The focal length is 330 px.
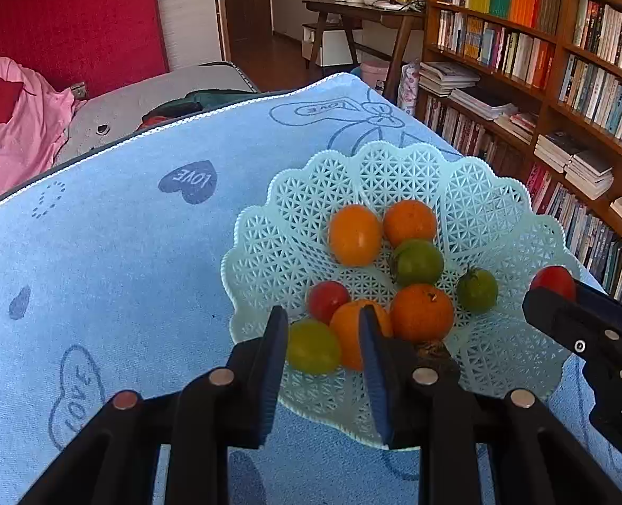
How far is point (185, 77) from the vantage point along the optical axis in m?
1.659

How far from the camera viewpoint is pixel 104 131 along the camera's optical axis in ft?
3.857

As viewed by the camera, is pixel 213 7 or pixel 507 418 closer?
pixel 507 418

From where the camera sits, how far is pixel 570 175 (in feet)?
3.093

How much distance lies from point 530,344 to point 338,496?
138mm

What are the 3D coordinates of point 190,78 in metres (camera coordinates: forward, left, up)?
(1.629, 0.725, 1.016)

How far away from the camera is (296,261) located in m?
0.222

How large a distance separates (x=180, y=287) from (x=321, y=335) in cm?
12.4

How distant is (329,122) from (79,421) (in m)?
0.388

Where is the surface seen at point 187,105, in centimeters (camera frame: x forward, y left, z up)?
(77.7, 34.2, 39.6)

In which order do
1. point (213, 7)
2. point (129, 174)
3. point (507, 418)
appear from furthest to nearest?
point (213, 7) > point (129, 174) > point (507, 418)

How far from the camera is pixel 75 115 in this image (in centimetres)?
147.0

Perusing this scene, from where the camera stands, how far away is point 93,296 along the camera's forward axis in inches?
8.70

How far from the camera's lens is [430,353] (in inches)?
5.91

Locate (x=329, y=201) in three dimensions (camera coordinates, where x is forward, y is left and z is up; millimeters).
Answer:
(245, -14, 39)

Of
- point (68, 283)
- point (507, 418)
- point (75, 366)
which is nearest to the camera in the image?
point (507, 418)

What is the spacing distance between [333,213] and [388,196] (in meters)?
0.049

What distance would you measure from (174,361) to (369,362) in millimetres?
148

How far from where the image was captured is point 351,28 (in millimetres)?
2274

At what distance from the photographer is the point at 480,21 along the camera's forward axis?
108.7 cm

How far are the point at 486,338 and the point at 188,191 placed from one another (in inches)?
11.19

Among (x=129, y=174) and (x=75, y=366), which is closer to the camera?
(x=75, y=366)

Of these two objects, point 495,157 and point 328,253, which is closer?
point 328,253
